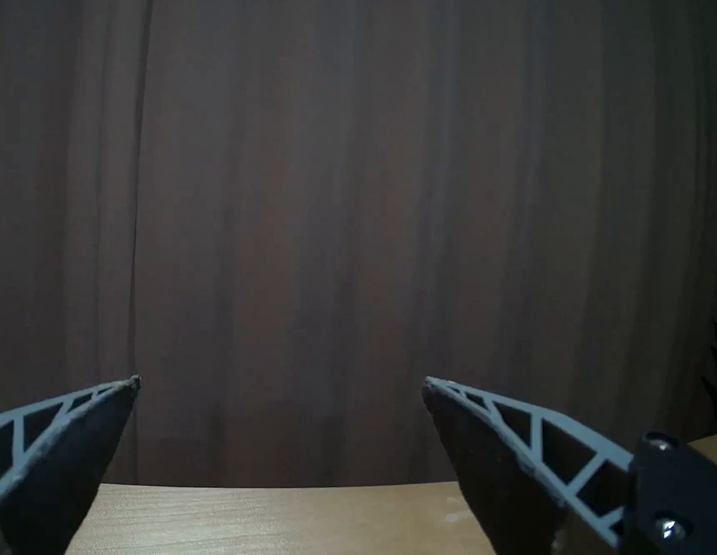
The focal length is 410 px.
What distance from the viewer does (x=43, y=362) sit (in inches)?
26.98

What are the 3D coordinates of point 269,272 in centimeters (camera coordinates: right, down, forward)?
(-17.4, -1.1, 79.9)

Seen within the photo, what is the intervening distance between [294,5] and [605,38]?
0.724 meters

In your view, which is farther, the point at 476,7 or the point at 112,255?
the point at 476,7

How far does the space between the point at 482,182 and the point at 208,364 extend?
693 mm

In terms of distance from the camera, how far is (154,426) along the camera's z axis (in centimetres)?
77.7

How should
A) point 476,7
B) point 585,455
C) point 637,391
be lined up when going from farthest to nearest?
point 637,391
point 476,7
point 585,455

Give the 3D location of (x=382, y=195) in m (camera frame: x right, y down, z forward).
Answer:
(0.053, -0.167, 0.840)

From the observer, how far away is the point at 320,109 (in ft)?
2.546

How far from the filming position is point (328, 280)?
838mm

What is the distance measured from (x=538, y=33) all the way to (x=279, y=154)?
25.11 inches

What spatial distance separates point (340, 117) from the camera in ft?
2.590

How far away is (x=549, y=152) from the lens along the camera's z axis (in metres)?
0.911

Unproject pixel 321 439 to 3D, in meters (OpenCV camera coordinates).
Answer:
(-0.075, 0.363, 0.894)

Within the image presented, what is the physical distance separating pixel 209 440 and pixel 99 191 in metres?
0.560

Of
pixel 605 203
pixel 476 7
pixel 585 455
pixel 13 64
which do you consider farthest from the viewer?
pixel 605 203

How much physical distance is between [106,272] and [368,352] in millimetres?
564

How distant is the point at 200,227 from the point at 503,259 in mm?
651

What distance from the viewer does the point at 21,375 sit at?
0.674 m

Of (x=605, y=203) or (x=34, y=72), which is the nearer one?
(x=34, y=72)

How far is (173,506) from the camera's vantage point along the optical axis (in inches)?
10.91

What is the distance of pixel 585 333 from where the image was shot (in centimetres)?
100.6

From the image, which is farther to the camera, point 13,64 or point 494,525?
point 13,64
